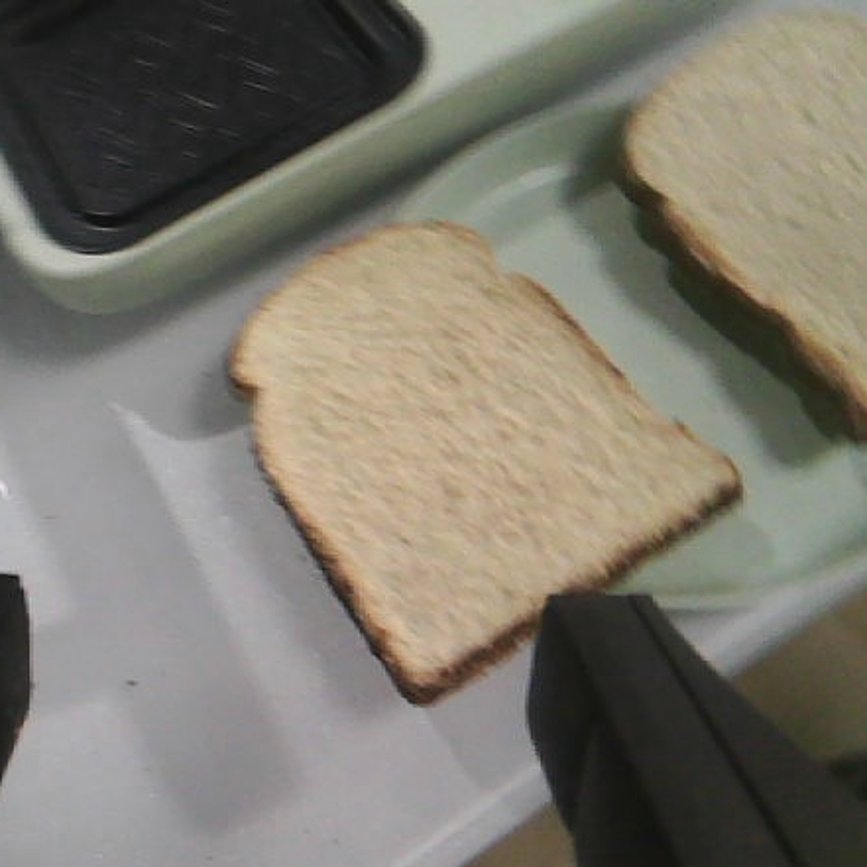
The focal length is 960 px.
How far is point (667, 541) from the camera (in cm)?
26.5
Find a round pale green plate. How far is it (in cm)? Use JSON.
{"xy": [826, 496], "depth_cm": 28.5}
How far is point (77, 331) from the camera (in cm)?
35.7
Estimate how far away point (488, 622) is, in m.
0.26
